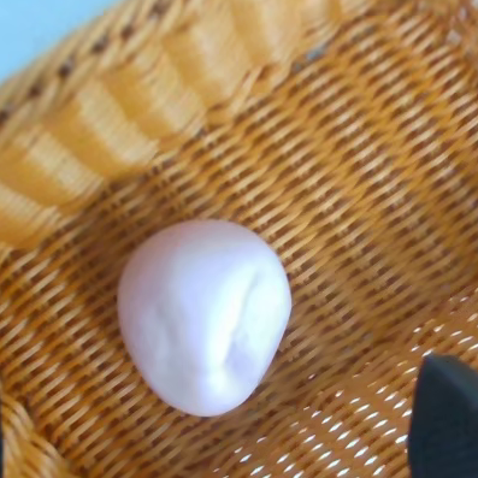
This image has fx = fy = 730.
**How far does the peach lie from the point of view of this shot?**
approx. 23.8 cm

